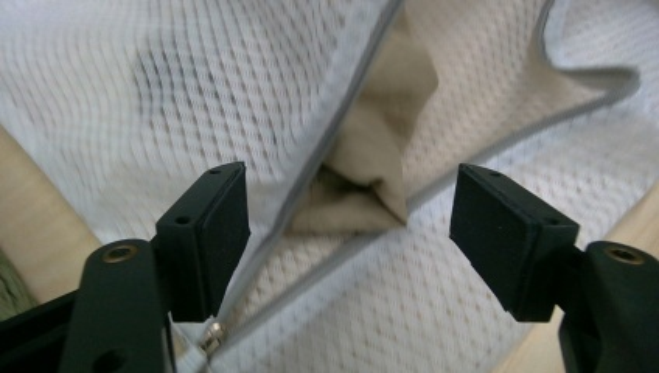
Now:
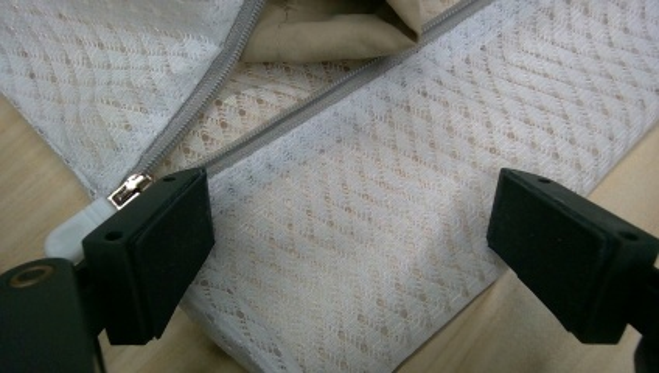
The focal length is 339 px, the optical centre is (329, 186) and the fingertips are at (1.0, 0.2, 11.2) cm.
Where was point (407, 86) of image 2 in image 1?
[402, 243]
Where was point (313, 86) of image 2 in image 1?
[332, 245]
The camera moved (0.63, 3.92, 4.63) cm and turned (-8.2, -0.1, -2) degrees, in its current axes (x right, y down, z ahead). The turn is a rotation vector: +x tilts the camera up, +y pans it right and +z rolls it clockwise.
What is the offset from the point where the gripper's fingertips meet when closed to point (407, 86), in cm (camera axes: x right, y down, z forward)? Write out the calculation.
Match in image 1: (402, 243)
Lens distortion: small
Corrected for the turn = (402, 243) rotated by (8.2, 0.1, 2) degrees = (400, 196)
Disparity in y = 196 - 86 = 110 px
Pixels from centre = 196 - 186 = 10 px
Depth = (focal length · move down - pixels from centre · move ahead) / disparity = (339 · 3.92 - 10 · 4.63) / 110 = (1328.88 - 46.3) / 110 = 1282.58 / 110 = 11.7 cm
Right of the camera = (x - centre x) · depth / focal length = (407 - 329) · 11.7 / 339 = 2.7 cm
Down from the camera = (y - centre y) · depth / focal length = (86 - 186) · 11.7 / 339 = -3.5 cm
From the fingertips = (right, down, depth) - fingertips = (2.7, -3.5, 11.7) - (1.0, 0.2, 11.2) = (1.7, -3.7, 0.5) cm
Between the fingers? no
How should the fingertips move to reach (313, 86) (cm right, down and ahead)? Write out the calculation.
Match in image 1: (332, 245)
Lens distortion: small
Corrected for the turn = (332, 245) rotated by (8.2, 0.1, 2) degrees = (331, 196)
Disparity in y = 196 - 86 = 110 px
Pixels from centre = 196 - 186 = 10 px
Depth = (focal length · move down - pixels from centre · move ahead) / disparity = (339 · 3.92 - 10 · 4.63) / 110 = (1328.88 - 46.3) / 110 = 1282.58 / 110 = 11.7 cm
Right of the camera = (x - centre x) · depth / focal length = (313 - 329) · 11.7 / 339 = -0.6 cm
Down from the camera = (y - centre y) · depth / focal length = (86 - 186) · 11.7 / 339 = -3.5 cm
From the fingertips = (right, down, depth) - fingertips = (-0.6, -3.5, 11.7) - (1.0, 0.2, 11.2) = (-1.6, -3.7, 0.5) cm
Between the fingers? no
